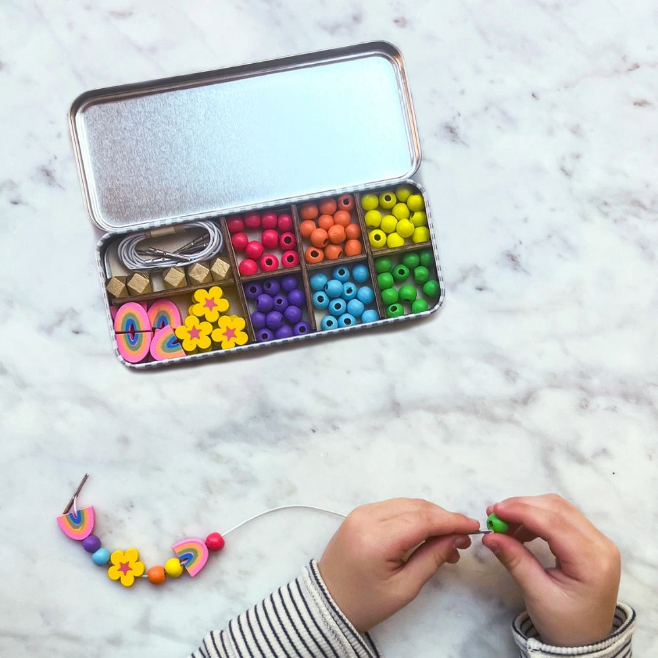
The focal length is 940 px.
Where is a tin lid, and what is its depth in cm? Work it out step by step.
Pixel: (243, 137)
Endpoints: (77, 166), (412, 108)
Span in the image = sqrt((412 - 77)^2 + (166 - 108)^2) = 340 px
Actual span ≈ 18.8 cm
Depth = focal length * actual span / span in the image = 940 * 18.8 / 340 = 52.0 cm
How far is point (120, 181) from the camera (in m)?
0.52
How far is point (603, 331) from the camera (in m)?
0.52
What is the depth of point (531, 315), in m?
0.52
